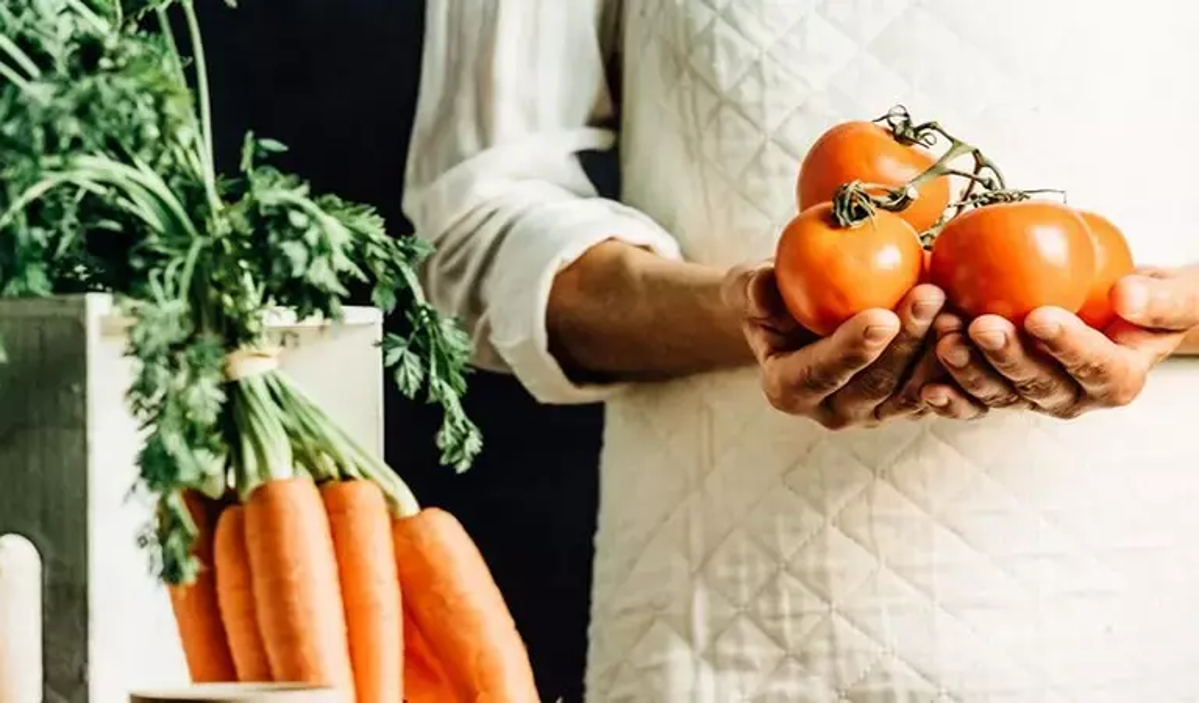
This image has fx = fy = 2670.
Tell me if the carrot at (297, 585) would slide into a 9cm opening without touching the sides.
Yes
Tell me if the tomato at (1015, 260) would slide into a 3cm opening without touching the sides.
No
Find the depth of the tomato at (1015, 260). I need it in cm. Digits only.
122.0
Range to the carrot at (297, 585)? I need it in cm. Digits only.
123.2
